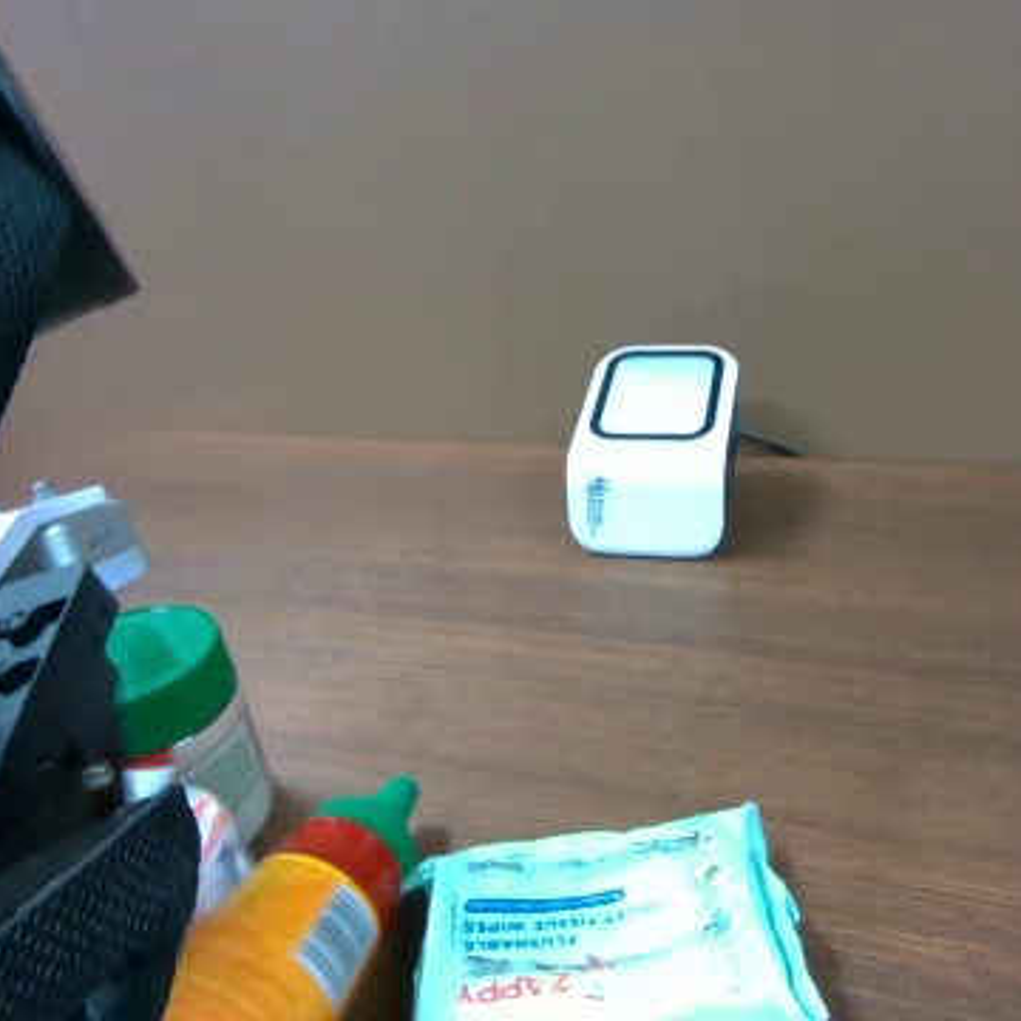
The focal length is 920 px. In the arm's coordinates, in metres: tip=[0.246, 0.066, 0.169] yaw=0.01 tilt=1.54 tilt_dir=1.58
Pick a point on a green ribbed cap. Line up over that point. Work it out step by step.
Green ribbed cap: at (168, 650)
Spot straight below the gripper: below the image
Offset right in the image ≈ -0.173 m
Offset up in the image ≈ 0.194 m
Image right, in the arm's axes = (cos(yaw), sin(yaw)) = (cos(0.01), sin(0.01)) = (1.000, 0.010)
Image up, in the arm's axes = (-sin(yaw), cos(yaw)) = (-0.010, 1.000)
Move = offset right × image right + offset up × image up = -0.173 × (1.000, 0.010) + 0.194 × (-0.010, 1.000) = (-0.175, 0.192) m
Goal = tip + move = (0.246, 0.066) + (-0.175, 0.192) = (0.071, 0.258) m
Distance to move = √((-0.175)² + 0.192²) = 0.260 m
Lined up before the move (within 0.02 m)? 0.260 ≥ 0.02, so no
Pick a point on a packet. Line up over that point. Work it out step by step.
Packet: at (588, 923)
Spot straight below the gripper: below the image
Offset right in the image ≈ -0.027 m
Offset up in the image ≈ 0.120 m
Image right, in the arm's axes = (cos(yaw), sin(yaw)) = (cos(0.01), sin(0.01)) = (1.000, 0.010)
Image up, in the arm's axes = (-sin(yaw), cos(yaw)) = (-0.010, 1.000)
Move = offset right × image right + offset up × image up = -0.027 × (1.000, 0.010) + 0.120 × (-0.010, 1.000) = (-0.028, 0.120) m
Goal = tip + move = (0.246, 0.066) + (-0.028, 0.120) = (0.218, 0.186) m
Distance to move = √((-0.028)² + 0.120²) = 0.123 m
Lined up before the move (within 0.02 m)? 0.123 ≥ 0.02, so no
